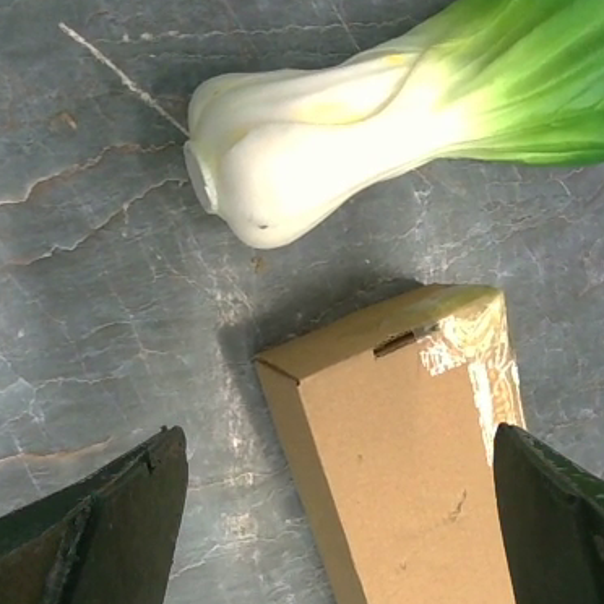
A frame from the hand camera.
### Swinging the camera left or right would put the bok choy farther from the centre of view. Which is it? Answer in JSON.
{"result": "left"}

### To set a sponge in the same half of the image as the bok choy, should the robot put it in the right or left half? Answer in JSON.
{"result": "right"}

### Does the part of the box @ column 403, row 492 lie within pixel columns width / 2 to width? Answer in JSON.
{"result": "yes"}

